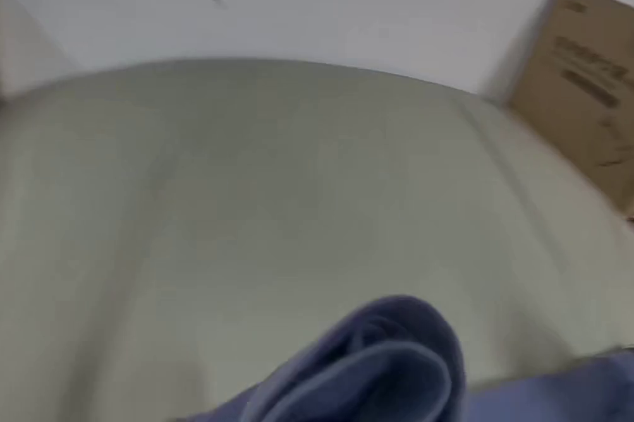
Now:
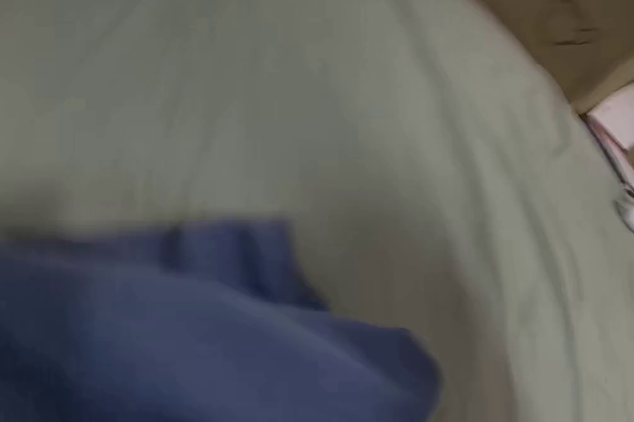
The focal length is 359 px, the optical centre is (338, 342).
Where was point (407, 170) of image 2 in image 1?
[556, 324]
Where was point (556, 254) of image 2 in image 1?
[623, 346]
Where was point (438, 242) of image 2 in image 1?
[574, 354]
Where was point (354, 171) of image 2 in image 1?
[540, 329]
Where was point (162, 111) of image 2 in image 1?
[471, 309]
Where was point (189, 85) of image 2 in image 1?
[472, 294]
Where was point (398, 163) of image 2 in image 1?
[552, 321]
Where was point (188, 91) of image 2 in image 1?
[473, 298]
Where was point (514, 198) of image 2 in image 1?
[598, 322]
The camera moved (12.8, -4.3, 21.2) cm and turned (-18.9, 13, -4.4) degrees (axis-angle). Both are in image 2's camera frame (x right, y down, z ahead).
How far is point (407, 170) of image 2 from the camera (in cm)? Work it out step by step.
Match in image 1: (556, 324)
Lens distortion: too large to triangulate
Estimated depth ~ 15.7 cm
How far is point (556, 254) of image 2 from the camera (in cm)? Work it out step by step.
Match in image 1: (623, 346)
Lens distortion: too large to triangulate
Estimated depth ~ 20.4 cm
